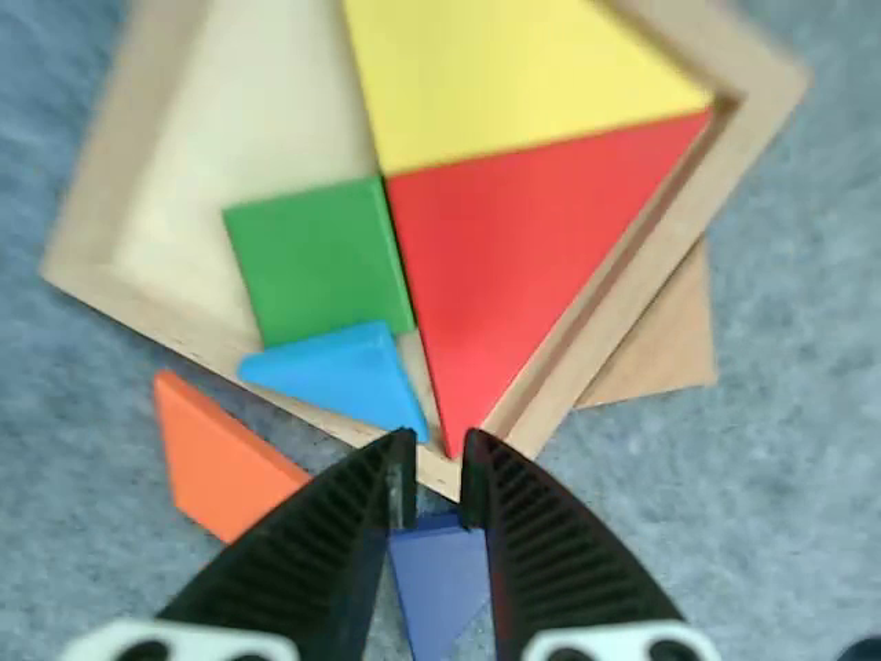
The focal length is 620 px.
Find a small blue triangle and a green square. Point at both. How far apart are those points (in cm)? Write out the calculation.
Small blue triangle: pixel (343, 375), depth ≈ 13.8 cm
Green square: pixel (317, 263), depth ≈ 13.6 cm
Offset across the image ≈ 2.5 cm
Depth offset = 13.8 − 13.6 = 0.2 cm
Distance = √(offset across the image² + depth offset²) = √(2.5² + 0.2²) = 2.5 cm
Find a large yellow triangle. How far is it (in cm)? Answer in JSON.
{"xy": [508, 69], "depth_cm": 12.3}
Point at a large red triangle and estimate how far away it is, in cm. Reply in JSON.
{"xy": [523, 263], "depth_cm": 13.6}
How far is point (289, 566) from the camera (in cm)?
8.6
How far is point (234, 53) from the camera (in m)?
0.13
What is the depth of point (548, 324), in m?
0.14
